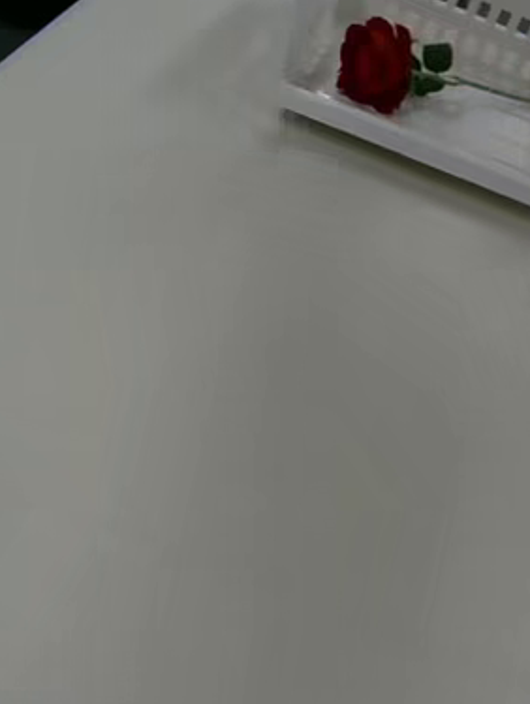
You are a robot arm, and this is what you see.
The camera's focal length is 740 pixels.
In this picture, how far from the camera is the spot at (232,633), in meters? Answer in JSON. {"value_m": 0.414}
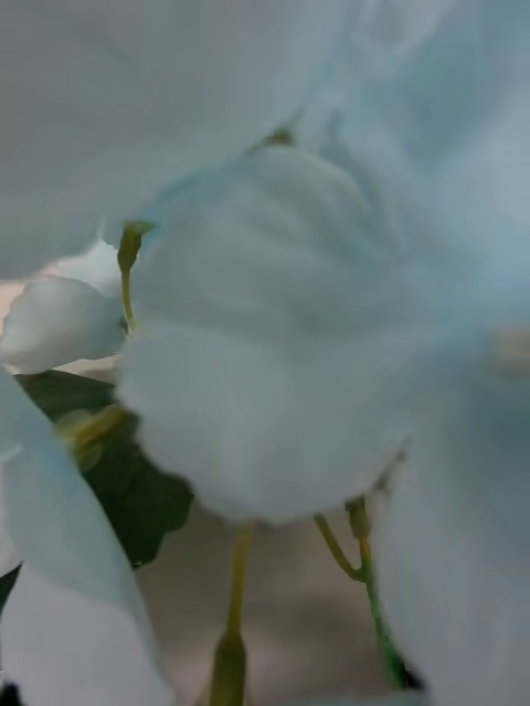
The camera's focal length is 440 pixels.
In this picture, how far from the camera is the spot at (82,292), in meters? Answer in JSON. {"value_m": 0.106}
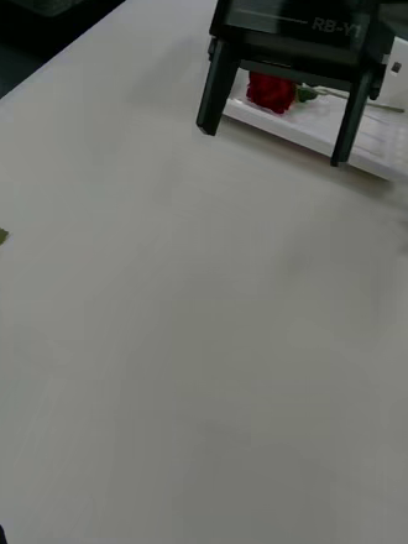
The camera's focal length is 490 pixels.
In this picture, how far from the camera is the spot at (158,420), in meters? Answer in JSON. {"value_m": 0.430}
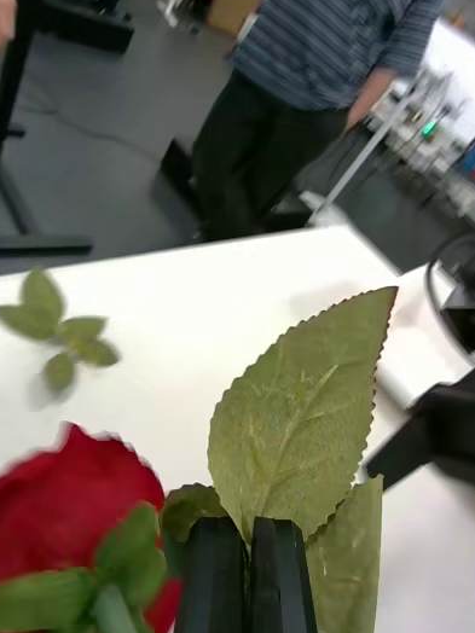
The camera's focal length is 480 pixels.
In this picture, how far from the camera is the spot at (18,45), in meters? Answer in JSON. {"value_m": 1.564}
